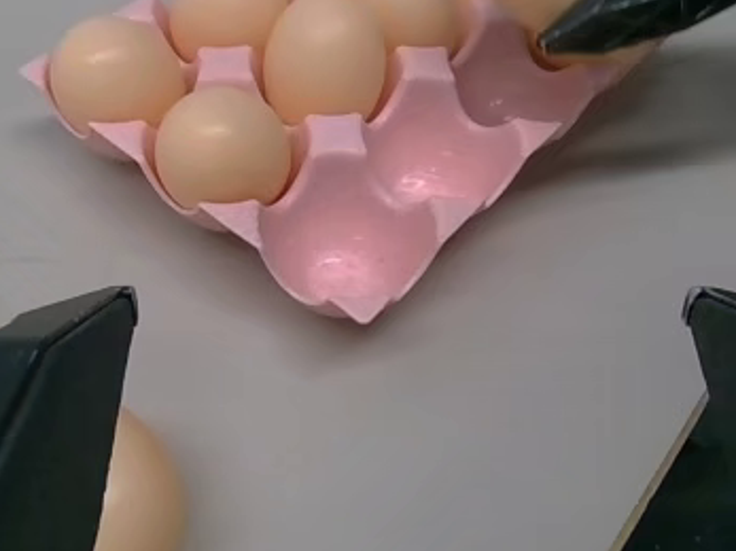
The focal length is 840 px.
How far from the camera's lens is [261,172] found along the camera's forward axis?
229 millimetres

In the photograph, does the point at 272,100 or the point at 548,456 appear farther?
the point at 272,100

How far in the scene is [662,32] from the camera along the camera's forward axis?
0.739 feet

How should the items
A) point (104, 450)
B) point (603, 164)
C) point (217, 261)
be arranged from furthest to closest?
point (603, 164), point (217, 261), point (104, 450)

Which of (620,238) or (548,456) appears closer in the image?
(548,456)

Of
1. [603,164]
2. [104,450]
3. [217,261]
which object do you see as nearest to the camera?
[104,450]

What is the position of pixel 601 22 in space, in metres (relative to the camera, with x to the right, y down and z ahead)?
(0.061, -0.067, 0.222)

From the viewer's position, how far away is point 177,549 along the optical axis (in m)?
0.187

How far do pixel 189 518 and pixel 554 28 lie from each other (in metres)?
0.159

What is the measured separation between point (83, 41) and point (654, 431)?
0.633 feet

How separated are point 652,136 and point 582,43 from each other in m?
0.099

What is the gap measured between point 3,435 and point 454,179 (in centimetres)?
20.7

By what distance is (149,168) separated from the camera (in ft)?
0.758

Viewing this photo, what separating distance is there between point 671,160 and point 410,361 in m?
0.139

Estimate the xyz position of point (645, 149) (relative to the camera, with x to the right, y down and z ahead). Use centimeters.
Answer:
(10.1, -4.6, 30.7)

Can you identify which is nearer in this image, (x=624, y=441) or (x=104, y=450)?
(x=104, y=450)

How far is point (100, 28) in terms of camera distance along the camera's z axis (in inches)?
9.39

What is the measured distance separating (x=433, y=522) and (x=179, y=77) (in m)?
0.149

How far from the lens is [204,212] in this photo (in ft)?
0.733

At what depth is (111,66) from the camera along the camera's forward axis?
0.235 m

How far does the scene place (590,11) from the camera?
0.221m

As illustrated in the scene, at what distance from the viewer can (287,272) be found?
228mm

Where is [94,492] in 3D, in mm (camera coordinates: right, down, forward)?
(-29, 23, 88)
